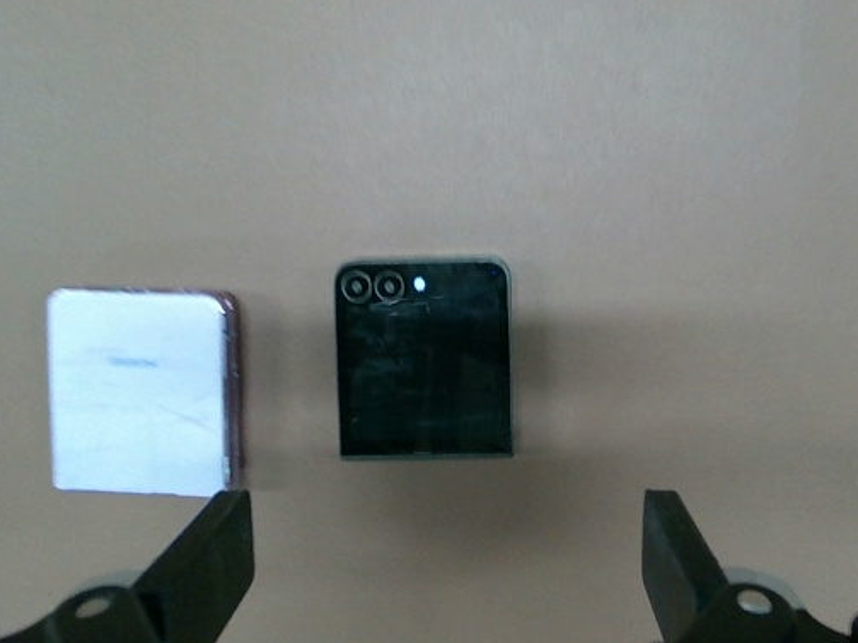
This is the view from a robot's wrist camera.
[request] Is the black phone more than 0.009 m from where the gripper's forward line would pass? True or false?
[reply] True
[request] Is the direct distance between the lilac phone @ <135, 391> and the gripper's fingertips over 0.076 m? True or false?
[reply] True
